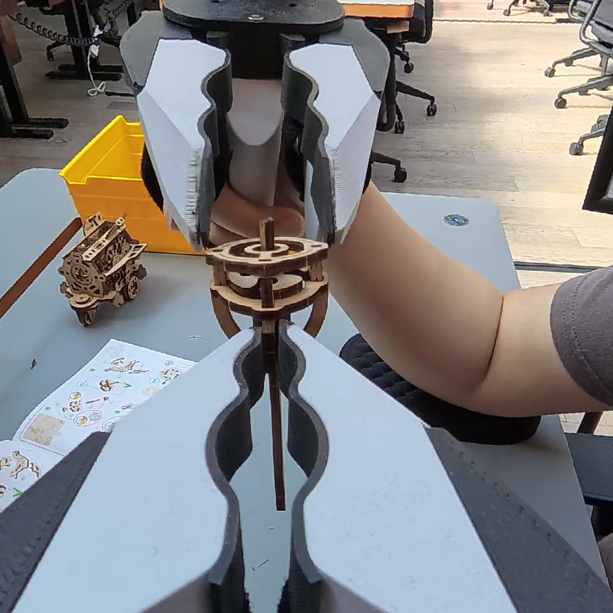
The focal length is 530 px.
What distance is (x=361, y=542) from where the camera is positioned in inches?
2.81

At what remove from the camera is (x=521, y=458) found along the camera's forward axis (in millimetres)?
445

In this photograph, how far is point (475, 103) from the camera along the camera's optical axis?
373.8 cm

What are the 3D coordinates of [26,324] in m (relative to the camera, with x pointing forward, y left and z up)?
(0.568, 0.307, -0.024)

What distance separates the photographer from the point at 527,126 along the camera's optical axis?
340.1 centimetres

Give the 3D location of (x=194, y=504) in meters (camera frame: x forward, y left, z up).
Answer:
(0.077, 0.017, -0.031)

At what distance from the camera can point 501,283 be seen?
2.162ft

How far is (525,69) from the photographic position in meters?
4.38

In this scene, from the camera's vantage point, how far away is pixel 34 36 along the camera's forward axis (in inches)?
203.11

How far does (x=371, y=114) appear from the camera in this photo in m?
0.18

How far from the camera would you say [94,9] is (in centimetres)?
420.0
